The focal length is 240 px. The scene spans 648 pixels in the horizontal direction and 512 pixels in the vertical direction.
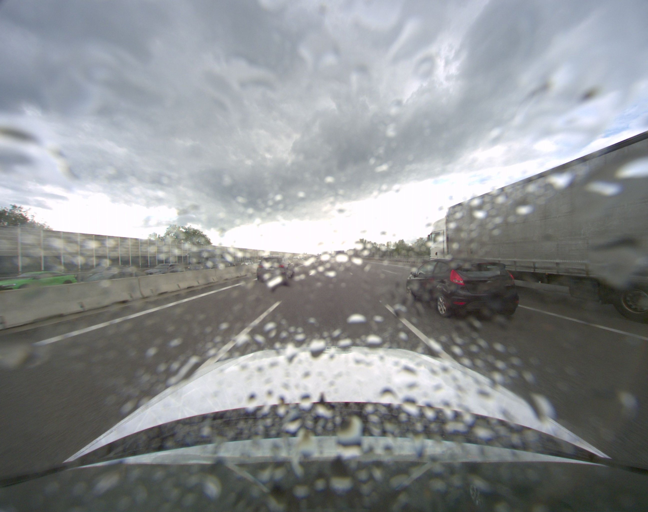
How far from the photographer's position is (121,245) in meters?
38.8

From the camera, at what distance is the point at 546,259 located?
287 inches

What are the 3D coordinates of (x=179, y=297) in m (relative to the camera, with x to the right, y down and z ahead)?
(-5.93, 1.67, 9.63)

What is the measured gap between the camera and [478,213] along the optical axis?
10590 mm

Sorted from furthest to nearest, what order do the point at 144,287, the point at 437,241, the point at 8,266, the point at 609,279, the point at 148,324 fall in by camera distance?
the point at 8,266 > the point at 437,241 > the point at 144,287 > the point at 609,279 > the point at 148,324

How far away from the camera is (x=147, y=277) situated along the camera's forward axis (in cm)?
961

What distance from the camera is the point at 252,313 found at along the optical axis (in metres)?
6.49

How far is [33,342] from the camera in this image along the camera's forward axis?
4.50 metres

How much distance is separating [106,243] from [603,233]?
5004 centimetres

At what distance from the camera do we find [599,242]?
586 centimetres

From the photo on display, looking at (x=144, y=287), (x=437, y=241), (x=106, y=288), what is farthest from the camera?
(x=437, y=241)

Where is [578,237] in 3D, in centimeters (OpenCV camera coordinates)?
(651, -44, 633)

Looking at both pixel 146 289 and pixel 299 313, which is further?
pixel 146 289

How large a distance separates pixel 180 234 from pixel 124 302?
80171 mm

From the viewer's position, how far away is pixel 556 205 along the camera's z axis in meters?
6.95

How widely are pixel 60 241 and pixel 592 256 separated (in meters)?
46.5

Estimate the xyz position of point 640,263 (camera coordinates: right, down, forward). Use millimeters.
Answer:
(6511, 194, 5067)

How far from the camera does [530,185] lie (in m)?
7.83

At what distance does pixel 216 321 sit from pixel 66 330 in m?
2.98

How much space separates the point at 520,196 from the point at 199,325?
10.4 meters

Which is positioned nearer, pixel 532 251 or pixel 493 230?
pixel 532 251

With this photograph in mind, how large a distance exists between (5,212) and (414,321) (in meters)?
93.5

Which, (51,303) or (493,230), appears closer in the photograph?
(51,303)
